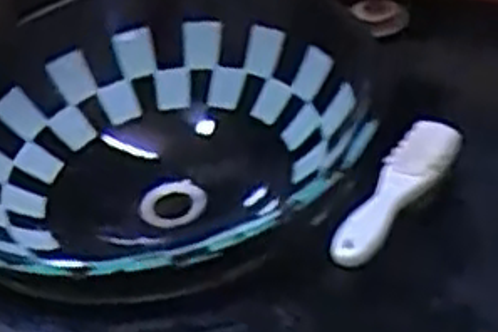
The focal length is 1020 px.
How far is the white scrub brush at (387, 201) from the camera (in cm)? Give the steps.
Edge pixels: (450, 126), (332, 260)
Real size across the view ≈ 13.5 cm
Apparent size = sqrt((450 - 332)^2 + (260 - 126)^2) = 179 px
Distance = focal length * real size / apparent size = 1020 * 13.5 / 179 = 76.9 cm
